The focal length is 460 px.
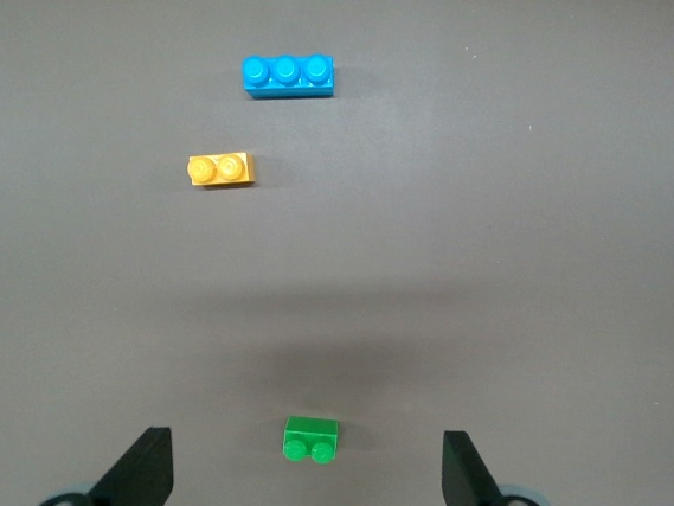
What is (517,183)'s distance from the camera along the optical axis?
1.760 feet

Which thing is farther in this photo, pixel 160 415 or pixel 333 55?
pixel 160 415

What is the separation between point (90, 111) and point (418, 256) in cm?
41.6

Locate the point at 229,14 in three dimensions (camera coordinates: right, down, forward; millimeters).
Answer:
(-120, -265, 515)

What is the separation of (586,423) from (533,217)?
27.6 cm

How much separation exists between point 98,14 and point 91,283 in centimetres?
30.7

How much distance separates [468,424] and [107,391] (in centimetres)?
46.1

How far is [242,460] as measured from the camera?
23.08 inches

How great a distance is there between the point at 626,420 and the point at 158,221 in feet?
2.081

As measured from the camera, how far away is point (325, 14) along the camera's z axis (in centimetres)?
51.4

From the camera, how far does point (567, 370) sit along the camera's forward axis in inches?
22.28

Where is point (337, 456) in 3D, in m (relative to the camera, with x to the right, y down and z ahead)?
(0.000, 0.263, 0.584)

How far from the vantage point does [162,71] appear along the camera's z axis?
20.61 inches

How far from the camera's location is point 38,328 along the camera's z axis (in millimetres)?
565

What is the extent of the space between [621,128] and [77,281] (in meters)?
0.668

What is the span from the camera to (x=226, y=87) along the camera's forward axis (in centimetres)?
52.5

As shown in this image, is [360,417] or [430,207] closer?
[430,207]

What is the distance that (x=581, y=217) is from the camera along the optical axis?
54.1 centimetres

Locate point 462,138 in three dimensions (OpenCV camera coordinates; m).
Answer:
(0.144, -0.132, 0.530)

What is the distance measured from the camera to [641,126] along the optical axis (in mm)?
526

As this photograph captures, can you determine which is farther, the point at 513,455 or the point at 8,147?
the point at 513,455
